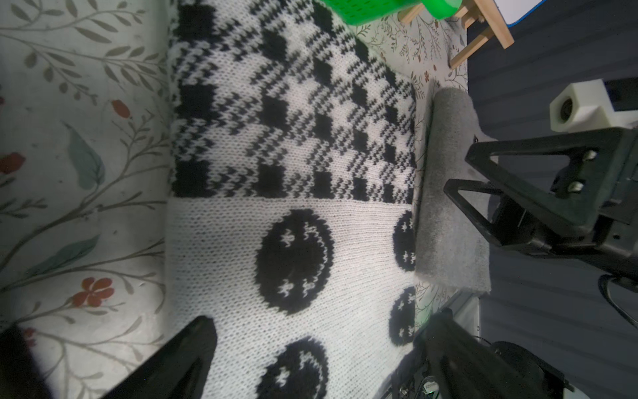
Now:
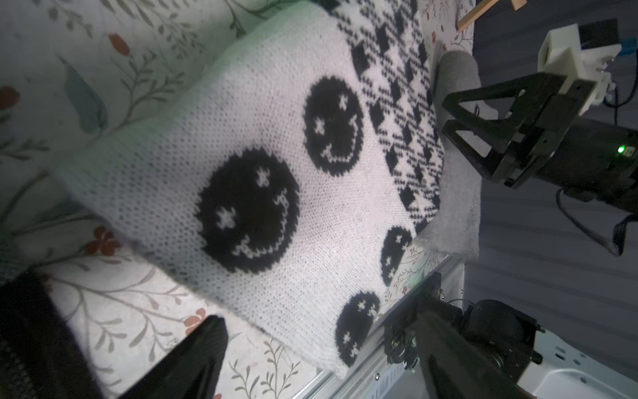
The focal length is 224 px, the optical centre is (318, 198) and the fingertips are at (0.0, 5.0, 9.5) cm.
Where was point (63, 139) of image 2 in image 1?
[61, 196]
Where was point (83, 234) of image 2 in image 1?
[72, 286]
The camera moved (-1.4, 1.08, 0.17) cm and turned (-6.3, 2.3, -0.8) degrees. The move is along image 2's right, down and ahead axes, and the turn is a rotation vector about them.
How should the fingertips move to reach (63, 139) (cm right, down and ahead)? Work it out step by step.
In image 1: (61, 196)
Lens distortion: small, but non-square pixels can throw off triangulation
Estimated depth: about 10.3 cm
Right of the camera: about -11.8 cm
Down from the camera: about -2.5 cm
Offset = (right, down, depth) - fingertips = (-11.8, -2.5, 10.3) - (0.0, 5.0, 9.5) = (-11.8, -7.5, 0.8) cm
Between the fingers? no
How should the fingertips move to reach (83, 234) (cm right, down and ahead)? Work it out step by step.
In image 1: (72, 286)
Lens distortion: small, but non-square pixels can throw off triangulation
Estimated depth: about 11.0 cm
Right of the camera = (x - centre x) * depth / focal length = (83 - 318) * 11.0 / 224 = -11.5 cm
Down from the camera = (y - centre y) * depth / focal length = (234 - 198) * 11.0 / 224 = 1.8 cm
Offset = (right, down, depth) - fingertips = (-11.5, 1.8, 11.0) - (0.0, 5.0, 9.5) = (-11.5, -3.2, 1.5) cm
Between the fingers? no
